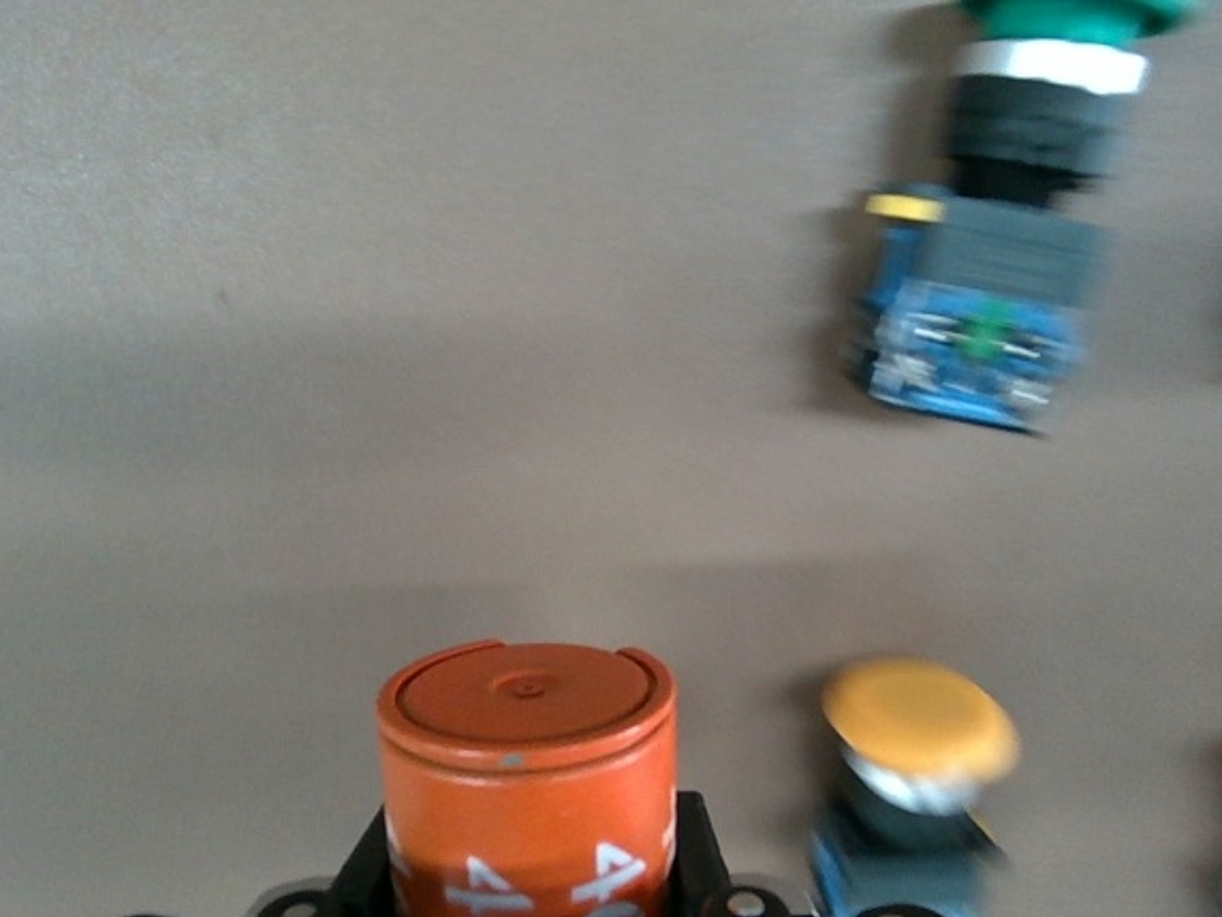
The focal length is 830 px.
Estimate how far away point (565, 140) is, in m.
0.167
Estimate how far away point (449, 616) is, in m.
0.201
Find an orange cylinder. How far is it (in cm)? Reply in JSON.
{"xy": [530, 821], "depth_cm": 10.9}
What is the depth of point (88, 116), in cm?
16.6
